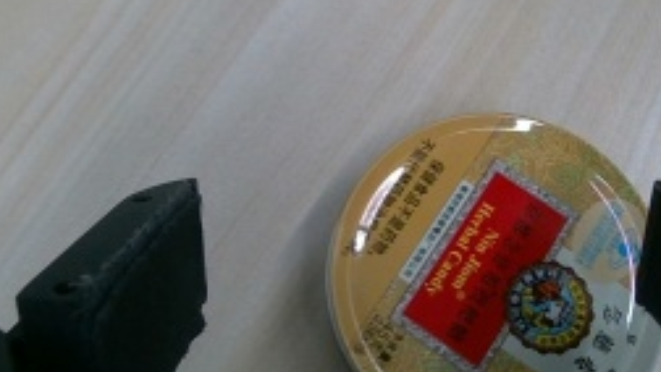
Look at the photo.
What's the z-distance of the candy tin located at (491, 289) from the camera? In millimeters, please. Return JSON. Answer: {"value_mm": 116}
I want to know how far the surface at (337, 155) is from the camera. In millimeters, please. Return JSON. Answer: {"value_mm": 148}
Would you say the surface at (240, 106) sits under 79 millimetres away from the camera? Return JSON. Answer: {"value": false}
Say the depth of the surface at (379, 221). In millimeters, please. Return JSON. Answer: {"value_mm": 121}
In this picture, how far from the camera is the surface at (434, 166)? In millimeters, please. Return JSON. Answer: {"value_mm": 123}
what depth is the surface at (166, 95) at
In millimeters, please. Return JSON. Answer: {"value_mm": 153}
